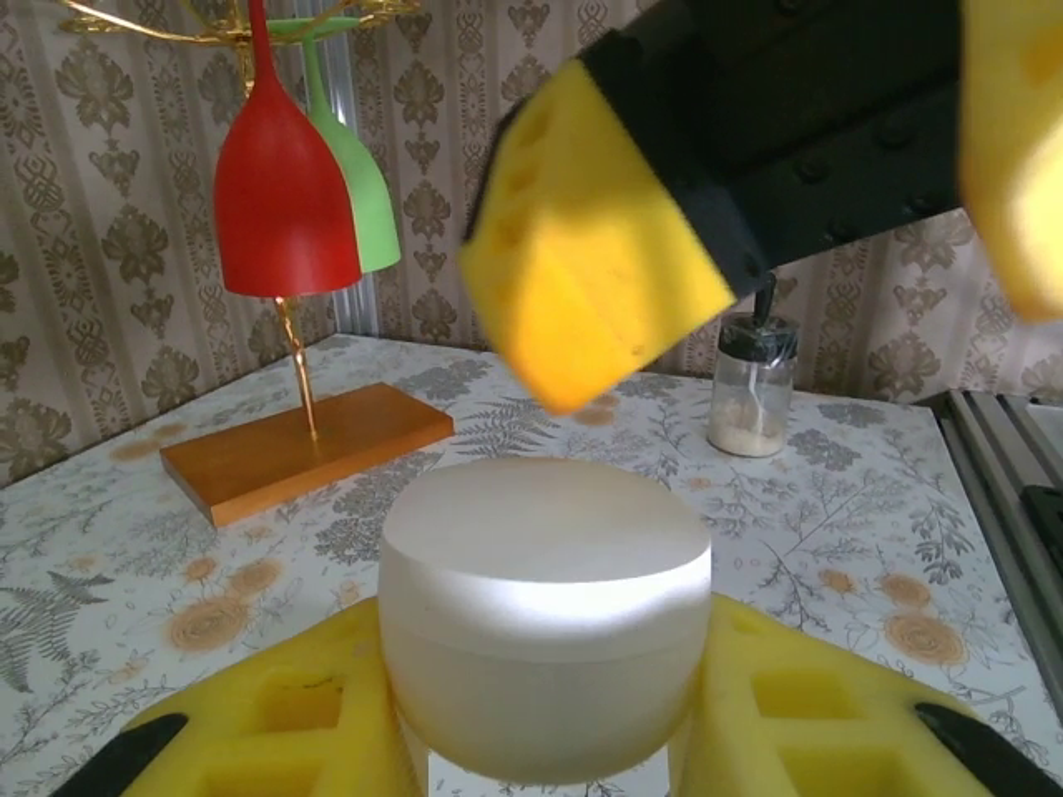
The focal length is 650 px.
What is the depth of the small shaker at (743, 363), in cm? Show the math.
Actual span ~ 5.9 cm
Edges: (716, 360), (792, 369)
Span in pixels = sqrt((792 - 716)**2 + (369 - 360)**2) = 77 px
Distance from the camera = focal length * actual span / span in pixels = 650 * 5.9 / 77 = 49.8 cm
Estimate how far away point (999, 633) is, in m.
0.354
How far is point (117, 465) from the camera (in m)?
0.538
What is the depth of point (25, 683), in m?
0.330
